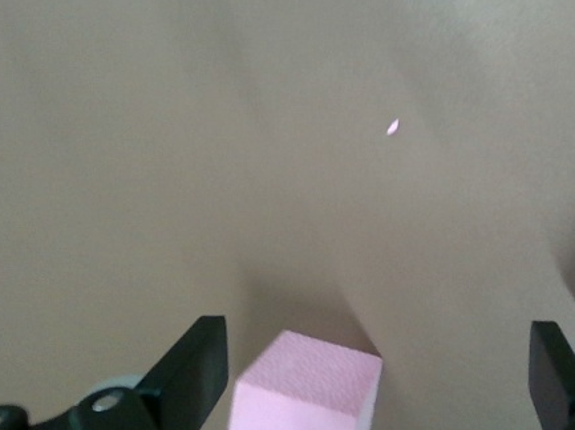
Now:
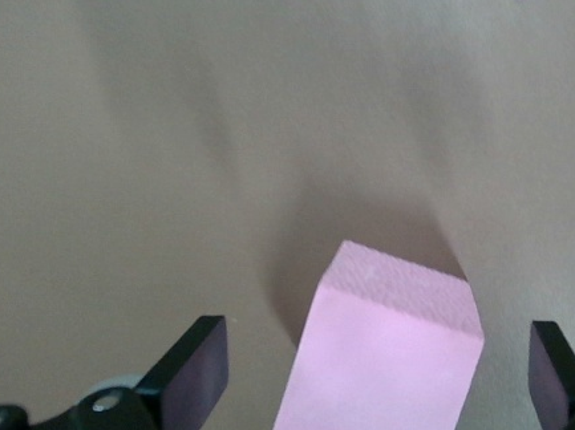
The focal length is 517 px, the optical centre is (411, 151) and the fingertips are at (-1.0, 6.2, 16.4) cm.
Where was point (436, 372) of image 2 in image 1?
out of view
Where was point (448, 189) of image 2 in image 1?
[356, 280]
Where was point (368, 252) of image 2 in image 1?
[299, 340]
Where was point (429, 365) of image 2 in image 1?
out of view
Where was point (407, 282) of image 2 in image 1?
[319, 366]
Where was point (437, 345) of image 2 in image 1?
[322, 422]
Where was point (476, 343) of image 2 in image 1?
[351, 419]
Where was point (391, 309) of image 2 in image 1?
[288, 397]
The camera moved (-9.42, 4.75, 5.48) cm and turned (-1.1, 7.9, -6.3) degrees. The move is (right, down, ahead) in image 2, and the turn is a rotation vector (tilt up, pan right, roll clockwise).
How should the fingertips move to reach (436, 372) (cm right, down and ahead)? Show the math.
Match in image 1: out of view, so can't triangulate
Depth by eye: about 17.4 cm
Right of the camera = (x - centre x) * depth / focal length = (436 - 411) * 17.4 / 517 = 0.8 cm
Down from the camera = (y - centre y) * depth / focal length = (372 - 151) * 17.4 / 517 = 7.4 cm
From the fingertips = (right, down, depth) - fingertips = (0.8, 7.4, 17.4) - (-1.0, 6.2, 16.4) = (1.8, 1.2, 1.0) cm
Between the fingers? maybe
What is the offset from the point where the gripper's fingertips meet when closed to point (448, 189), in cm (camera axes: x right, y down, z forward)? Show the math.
Match in image 1: (356, 280)
Lens distortion: small
Corrected for the turn = (356, 280) rotated by (1.1, -7.9, 6.3) degrees = (269, 262)
Parallax in x = 269 - 448 = -179 px
Pixels from centre = 269 - 411 = -142 px
Depth = (focal length * move right - pixels from centre * move ahead) / parallax = (517 * (-9.42) - (-142) * 5.48) / (-179) = (-4870.14 - (-778.16)) / (-179) = -4091.98 / (-179) = 22.9 cm
Right of the camera = (x - centre x) * depth / focal length = (448 - 411) * 22.9 / 517 = 1.6 cm
Down from the camera = (y - centre y) * depth / focal length = (189 - 151) * 22.9 / 517 = 1.7 cm
From the fingertips = (right, down, depth) - fingertips = (1.6, 1.7, 22.9) - (-1.0, 6.2, 16.4) = (2.6, -4.5, 6.5) cm
Between the fingers? no
